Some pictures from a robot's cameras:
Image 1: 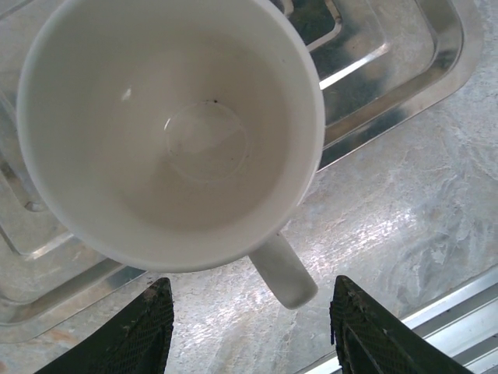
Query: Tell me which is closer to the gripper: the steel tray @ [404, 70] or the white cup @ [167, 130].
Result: white cup
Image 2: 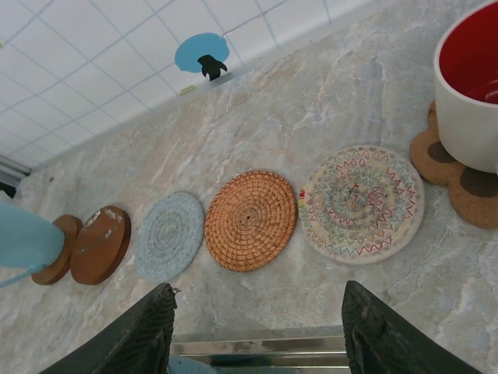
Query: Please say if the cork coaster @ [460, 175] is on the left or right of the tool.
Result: right
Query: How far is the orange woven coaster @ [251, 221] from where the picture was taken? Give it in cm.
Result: 30.6
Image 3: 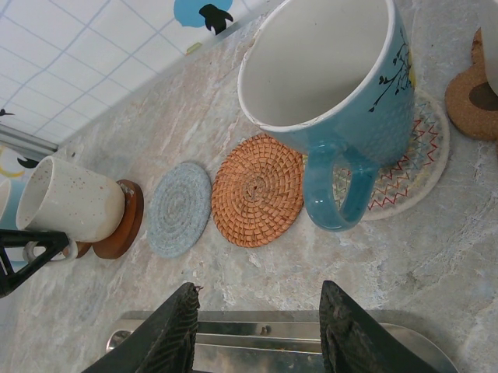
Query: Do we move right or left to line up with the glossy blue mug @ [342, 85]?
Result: right
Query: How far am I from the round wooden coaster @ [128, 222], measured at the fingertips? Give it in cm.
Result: 32.8
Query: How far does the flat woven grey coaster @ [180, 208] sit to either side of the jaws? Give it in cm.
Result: 8.3 left
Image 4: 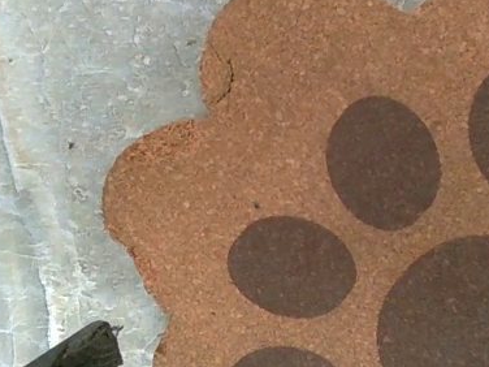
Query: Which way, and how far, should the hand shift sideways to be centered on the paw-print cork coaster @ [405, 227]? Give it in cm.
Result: 1.7 right
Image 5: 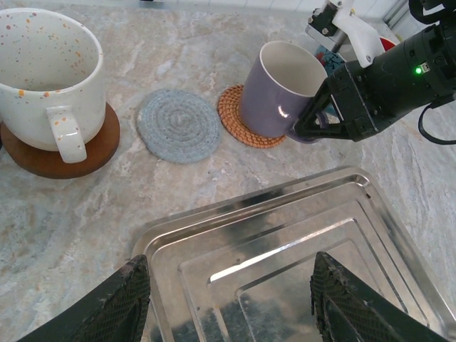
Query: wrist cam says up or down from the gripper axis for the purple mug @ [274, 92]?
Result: up
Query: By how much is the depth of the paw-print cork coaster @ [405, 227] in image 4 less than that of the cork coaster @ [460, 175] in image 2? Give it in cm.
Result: 12.9
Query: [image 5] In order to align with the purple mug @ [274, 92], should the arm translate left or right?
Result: right
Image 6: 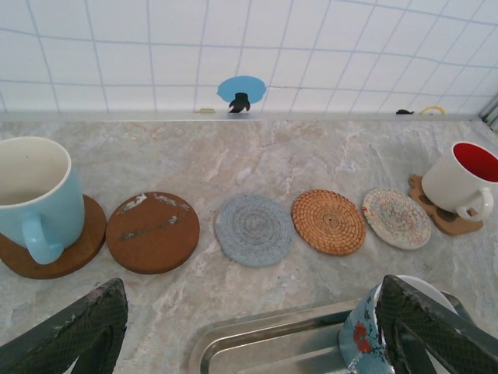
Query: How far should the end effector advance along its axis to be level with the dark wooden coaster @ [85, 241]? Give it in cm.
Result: 20.5
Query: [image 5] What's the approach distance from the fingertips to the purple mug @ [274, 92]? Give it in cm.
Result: 23.6
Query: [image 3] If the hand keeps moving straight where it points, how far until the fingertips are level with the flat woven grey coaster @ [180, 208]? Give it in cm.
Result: 21.9
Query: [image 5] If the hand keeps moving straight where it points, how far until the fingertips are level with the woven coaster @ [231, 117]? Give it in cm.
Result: 29.8
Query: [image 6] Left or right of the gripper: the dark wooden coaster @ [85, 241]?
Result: left
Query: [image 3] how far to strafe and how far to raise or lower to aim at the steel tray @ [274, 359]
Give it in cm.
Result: 1.3 right / 14.0 down
